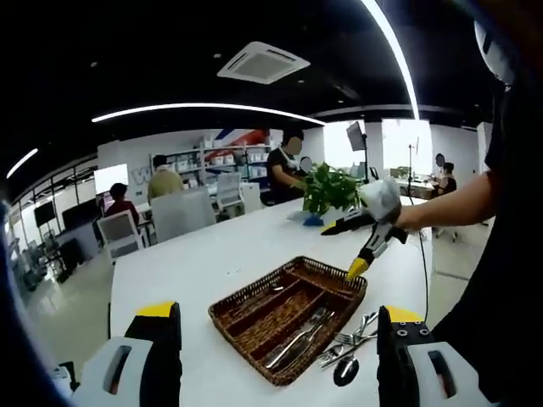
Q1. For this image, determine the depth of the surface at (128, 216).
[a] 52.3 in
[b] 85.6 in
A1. [a]

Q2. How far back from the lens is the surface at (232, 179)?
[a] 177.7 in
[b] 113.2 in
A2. [b]

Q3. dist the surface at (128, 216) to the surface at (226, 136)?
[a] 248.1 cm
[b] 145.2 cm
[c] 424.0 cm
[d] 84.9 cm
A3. [c]

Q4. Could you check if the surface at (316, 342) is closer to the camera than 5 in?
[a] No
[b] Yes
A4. [a]

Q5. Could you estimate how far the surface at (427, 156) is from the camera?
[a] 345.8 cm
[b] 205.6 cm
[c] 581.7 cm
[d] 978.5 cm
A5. [a]

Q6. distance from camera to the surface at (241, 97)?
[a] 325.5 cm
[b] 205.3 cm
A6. [a]

